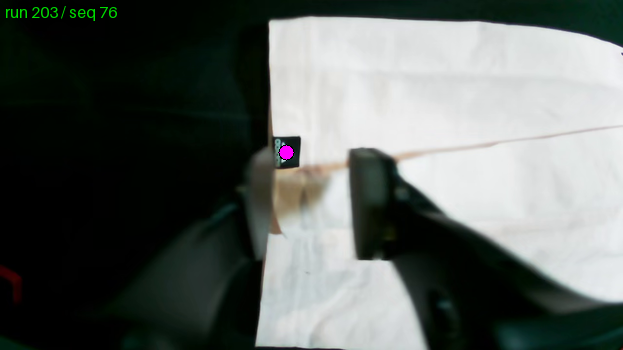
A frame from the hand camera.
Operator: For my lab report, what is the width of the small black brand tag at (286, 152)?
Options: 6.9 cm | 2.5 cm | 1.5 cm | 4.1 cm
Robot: 1.5 cm
